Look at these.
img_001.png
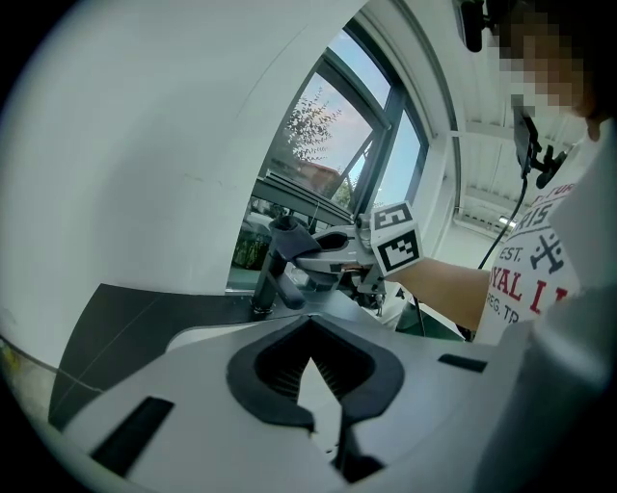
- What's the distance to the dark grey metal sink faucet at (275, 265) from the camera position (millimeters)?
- 328 millimeters or so.
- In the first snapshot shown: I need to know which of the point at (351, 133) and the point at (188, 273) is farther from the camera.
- The point at (351, 133) is deeper.
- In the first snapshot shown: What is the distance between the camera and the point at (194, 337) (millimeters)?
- Maybe 219 millimeters.
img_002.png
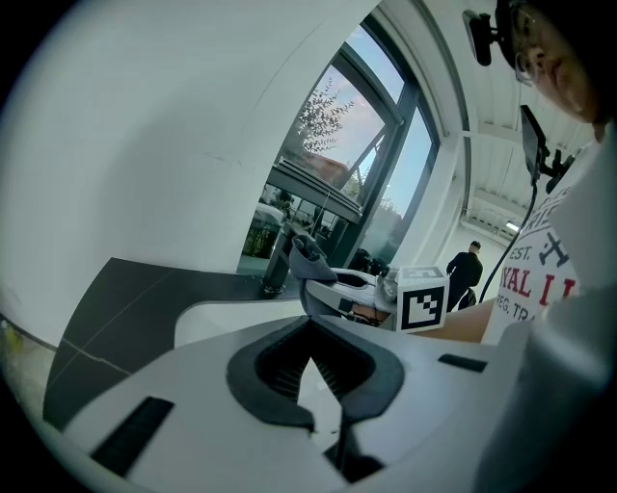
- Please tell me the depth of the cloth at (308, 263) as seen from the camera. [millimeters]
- I'd estimate 207 millimeters.
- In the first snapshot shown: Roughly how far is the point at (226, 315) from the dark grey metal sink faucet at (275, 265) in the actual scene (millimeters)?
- Around 170 millimeters, point to point.
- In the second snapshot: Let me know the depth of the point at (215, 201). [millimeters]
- The camera is 299 millimeters from the point at (215, 201).
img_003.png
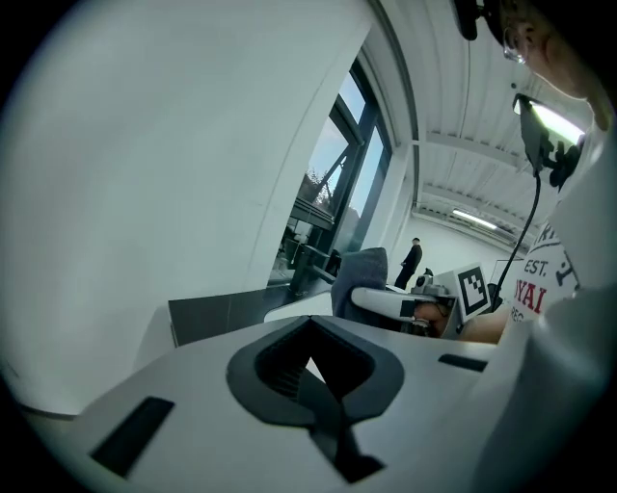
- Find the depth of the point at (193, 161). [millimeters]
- It's 232 millimeters away.
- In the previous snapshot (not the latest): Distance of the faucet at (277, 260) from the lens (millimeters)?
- It's roughly 358 millimeters from the lens.
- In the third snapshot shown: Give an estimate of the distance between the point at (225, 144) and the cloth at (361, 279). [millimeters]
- Roughly 383 millimeters in a straight line.
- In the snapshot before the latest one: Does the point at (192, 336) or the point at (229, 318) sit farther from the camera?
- The point at (229, 318) sits farther back.
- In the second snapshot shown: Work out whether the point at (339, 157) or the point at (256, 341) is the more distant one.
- The point at (339, 157) is further.
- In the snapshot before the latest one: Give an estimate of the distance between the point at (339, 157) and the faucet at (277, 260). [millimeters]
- My estimate is 756 millimeters.
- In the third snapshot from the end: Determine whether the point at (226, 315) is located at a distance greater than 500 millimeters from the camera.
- No
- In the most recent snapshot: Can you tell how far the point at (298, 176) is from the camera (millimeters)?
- 455 millimeters or so.
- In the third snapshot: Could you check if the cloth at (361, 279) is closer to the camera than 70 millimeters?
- No
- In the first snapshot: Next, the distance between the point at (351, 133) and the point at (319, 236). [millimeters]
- They're about 924 millimeters apart.
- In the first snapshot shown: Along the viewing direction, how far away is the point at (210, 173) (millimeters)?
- Close to 264 millimeters.
